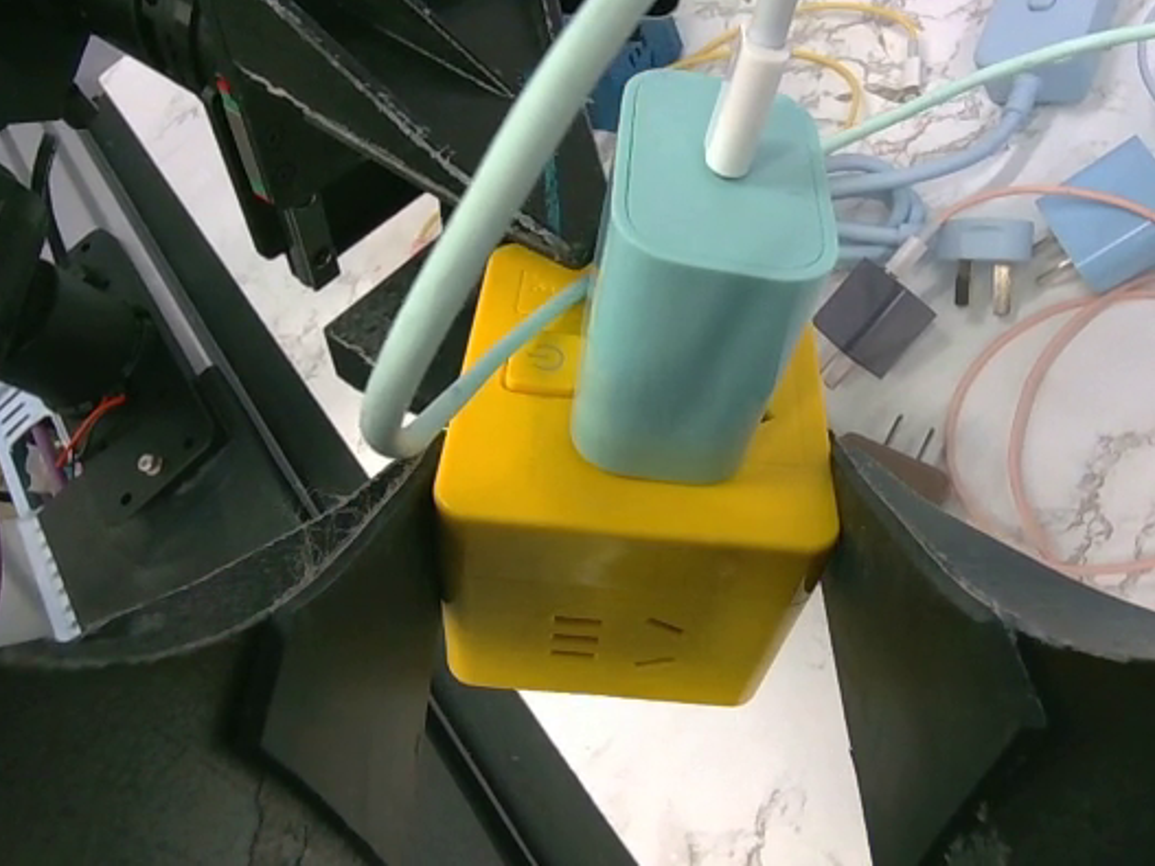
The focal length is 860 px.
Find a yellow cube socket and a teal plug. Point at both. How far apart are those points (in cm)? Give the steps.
Yellow cube socket: pixel (590, 582), depth ≈ 12.8 cm
Teal plug: pixel (717, 264), depth ≈ 9.3 cm
Offset across the image ≈ 4.7 cm
Depth offset = 12.8 − 9.3 = 3.5 cm
Straight-line distance = √(offset across the image² + depth offset²) = √(4.7² + 3.5²) = 5.9 cm
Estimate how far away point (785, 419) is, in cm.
13.6
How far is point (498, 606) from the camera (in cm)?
13.3
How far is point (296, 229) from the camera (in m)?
0.204
